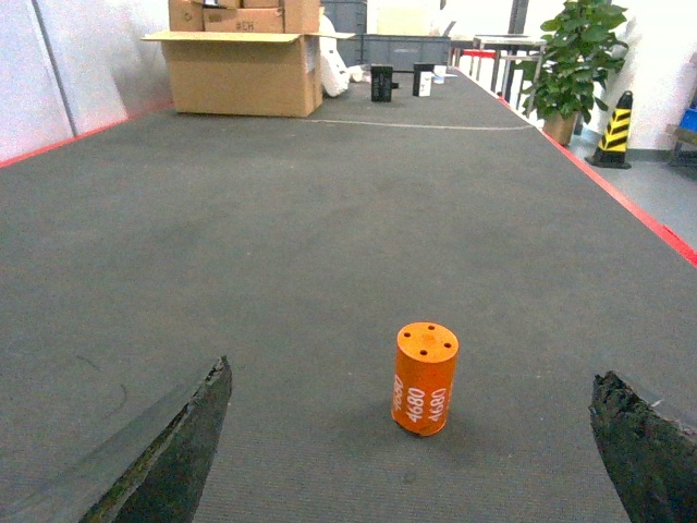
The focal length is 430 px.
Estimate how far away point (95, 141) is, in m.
1.127
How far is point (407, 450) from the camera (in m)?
0.327
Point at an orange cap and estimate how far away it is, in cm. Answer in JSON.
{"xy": [424, 377], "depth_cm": 30.7}
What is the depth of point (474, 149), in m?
1.107
